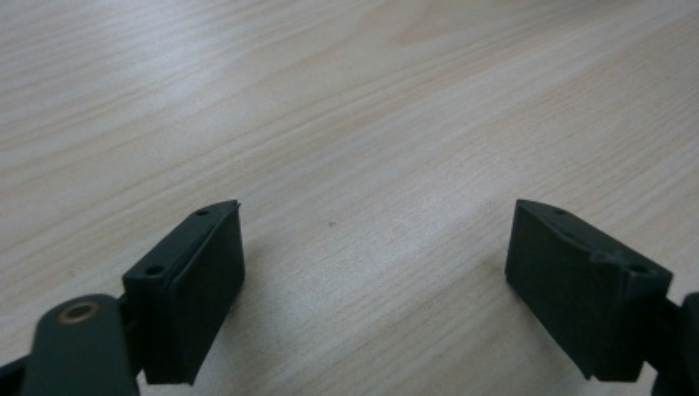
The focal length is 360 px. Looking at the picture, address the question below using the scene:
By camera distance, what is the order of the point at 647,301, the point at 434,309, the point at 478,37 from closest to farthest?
the point at 647,301
the point at 434,309
the point at 478,37

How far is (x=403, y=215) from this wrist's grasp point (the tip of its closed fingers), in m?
0.008

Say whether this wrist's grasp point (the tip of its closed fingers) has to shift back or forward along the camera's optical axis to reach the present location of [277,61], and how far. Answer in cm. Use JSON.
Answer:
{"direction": "forward", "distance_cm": 3.4}

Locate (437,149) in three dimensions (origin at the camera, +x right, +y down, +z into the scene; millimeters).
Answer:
(31, -18, 128)

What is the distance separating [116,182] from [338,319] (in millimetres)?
86

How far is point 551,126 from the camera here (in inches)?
5.28

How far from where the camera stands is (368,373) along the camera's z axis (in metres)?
0.092

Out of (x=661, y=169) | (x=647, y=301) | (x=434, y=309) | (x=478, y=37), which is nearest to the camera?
(x=647, y=301)

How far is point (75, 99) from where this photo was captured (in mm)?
135

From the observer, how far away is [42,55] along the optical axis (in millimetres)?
146

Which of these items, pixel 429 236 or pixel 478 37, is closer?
pixel 429 236

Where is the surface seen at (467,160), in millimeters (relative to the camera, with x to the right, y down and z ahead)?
(41, -13, 126)

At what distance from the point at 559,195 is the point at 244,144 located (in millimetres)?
110

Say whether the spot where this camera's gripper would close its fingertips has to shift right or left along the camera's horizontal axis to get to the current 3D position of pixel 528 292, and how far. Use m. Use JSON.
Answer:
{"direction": "right", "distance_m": 0.033}

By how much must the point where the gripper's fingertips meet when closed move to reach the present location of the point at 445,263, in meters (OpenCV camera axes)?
(0.019, 0.012, -0.006)

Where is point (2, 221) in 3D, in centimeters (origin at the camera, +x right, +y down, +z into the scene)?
(-10.8, 0.7, 11.0)

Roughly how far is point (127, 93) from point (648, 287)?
0.546ft

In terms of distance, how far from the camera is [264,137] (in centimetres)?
12.9

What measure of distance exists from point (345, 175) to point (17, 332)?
10.1cm

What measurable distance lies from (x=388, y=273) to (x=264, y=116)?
7.3 centimetres

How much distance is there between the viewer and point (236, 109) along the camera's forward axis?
0.441 feet

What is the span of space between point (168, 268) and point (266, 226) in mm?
50

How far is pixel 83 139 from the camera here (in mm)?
126

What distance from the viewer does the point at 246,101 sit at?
13.7cm

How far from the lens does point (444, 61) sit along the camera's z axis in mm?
150

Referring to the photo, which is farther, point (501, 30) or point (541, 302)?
point (501, 30)

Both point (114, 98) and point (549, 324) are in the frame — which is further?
point (114, 98)
